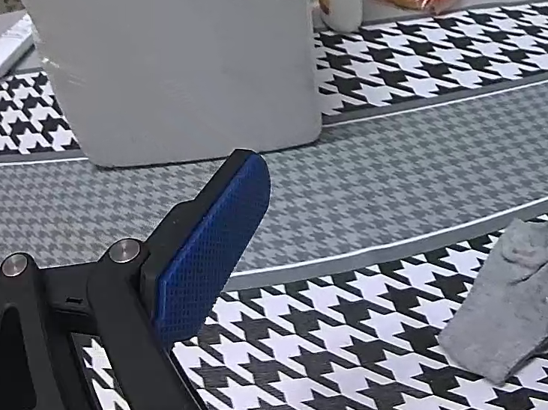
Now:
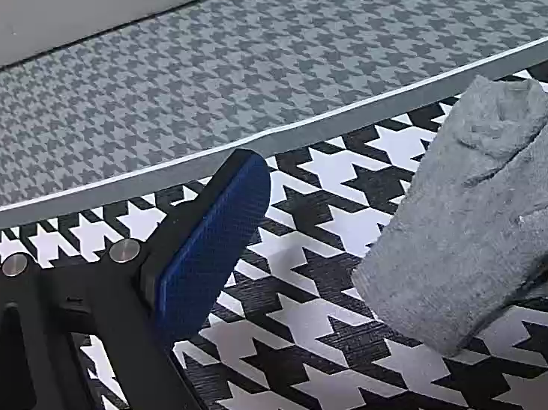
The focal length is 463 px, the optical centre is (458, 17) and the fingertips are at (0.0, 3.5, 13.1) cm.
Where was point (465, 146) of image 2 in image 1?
[509, 261]
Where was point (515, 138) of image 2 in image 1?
[542, 256]
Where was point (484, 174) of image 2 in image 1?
[522, 278]
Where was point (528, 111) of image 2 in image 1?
out of view
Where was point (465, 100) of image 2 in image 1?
[507, 233]
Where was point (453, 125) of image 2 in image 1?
[501, 249]
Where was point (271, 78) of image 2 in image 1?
[368, 211]
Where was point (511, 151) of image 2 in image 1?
[540, 264]
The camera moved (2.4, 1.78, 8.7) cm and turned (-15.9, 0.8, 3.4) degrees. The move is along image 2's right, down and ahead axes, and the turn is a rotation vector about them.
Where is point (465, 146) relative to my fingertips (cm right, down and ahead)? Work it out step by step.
Same point in image 1: (509, 261)
Lens distortion: too large to triangulate
Depth ≈ 13.4 cm
Right of the camera = (x - centre x) * depth / focal length = (465 - 458) * 13.4 / 463 = 0.2 cm
Down from the camera = (y - centre y) * depth / focal length = (146 - 17) * 13.4 / 463 = 3.7 cm
Offset = (right, down, depth) - fingertips = (0.2, 3.7, 13.4) - (0.0, 3.5, 13.1) = (0.2, 0.2, 0.3) cm
Would closing now pinch that exact spot? yes
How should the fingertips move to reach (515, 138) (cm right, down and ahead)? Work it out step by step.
Same point in image 1: (542, 256)
Lens distortion: too large to triangulate
Depth ≈ 12.0 cm
Right of the camera = (x - centre x) * depth / focal length = (515 - 458) * 12.0 / 463 = 1.5 cm
Down from the camera = (y - centre y) * depth / focal length = (138 - 17) * 12.0 / 463 = 3.1 cm
Offset = (right, down, depth) - fingertips = (1.5, 3.1, 12.0) - (0.0, 3.5, 13.1) = (1.5, -0.4, -1.1) cm
Would closing now pinch that exact spot? yes
